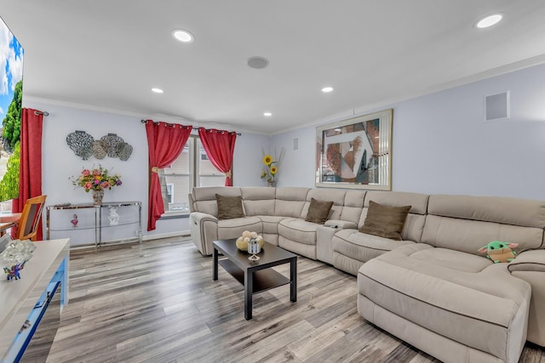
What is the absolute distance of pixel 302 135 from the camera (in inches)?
200

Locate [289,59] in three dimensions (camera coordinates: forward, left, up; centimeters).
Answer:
(235, -17, 124)

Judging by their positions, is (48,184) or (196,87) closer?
(196,87)

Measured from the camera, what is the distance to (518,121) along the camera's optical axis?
2.41 meters

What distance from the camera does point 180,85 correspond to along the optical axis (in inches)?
118

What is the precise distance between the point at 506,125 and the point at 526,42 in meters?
0.81

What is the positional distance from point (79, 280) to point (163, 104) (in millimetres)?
2678

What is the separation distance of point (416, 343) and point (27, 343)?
2242 millimetres

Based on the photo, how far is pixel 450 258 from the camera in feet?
6.88

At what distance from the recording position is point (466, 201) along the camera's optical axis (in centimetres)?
249

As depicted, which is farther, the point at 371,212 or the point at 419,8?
the point at 371,212

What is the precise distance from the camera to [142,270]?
296 centimetres

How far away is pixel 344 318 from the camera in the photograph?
1988 mm

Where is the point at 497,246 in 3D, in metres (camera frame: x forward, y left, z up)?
(2.03, -1.97, -0.57)

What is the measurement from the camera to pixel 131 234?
166 inches

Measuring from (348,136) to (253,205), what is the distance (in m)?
2.17

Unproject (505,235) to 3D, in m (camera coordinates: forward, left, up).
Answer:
(2.16, -2.18, -0.51)

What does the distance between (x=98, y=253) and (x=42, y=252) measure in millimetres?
2243

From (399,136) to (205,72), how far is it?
280 cm

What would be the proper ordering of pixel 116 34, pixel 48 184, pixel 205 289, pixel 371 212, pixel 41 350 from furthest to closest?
pixel 48 184 > pixel 371 212 > pixel 205 289 > pixel 116 34 > pixel 41 350

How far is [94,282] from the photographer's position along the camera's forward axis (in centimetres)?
262

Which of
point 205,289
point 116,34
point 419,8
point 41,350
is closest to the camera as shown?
point 41,350

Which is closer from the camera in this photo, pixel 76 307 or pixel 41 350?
pixel 41 350
